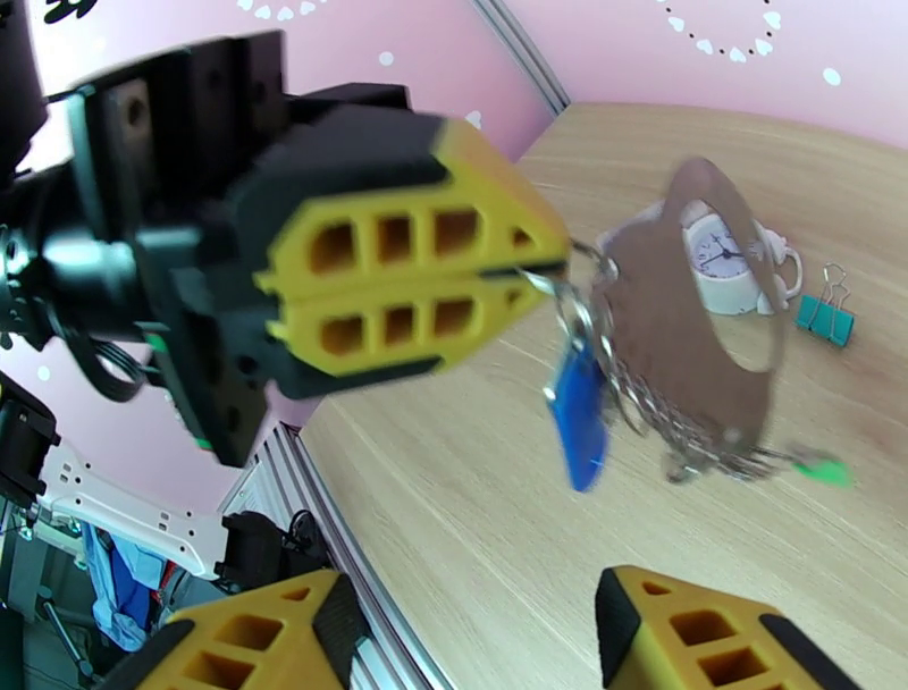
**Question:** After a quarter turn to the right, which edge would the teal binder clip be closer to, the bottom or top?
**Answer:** Bottom

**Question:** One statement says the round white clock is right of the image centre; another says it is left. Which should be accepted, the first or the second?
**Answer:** The first

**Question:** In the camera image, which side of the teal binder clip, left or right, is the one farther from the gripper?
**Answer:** Right

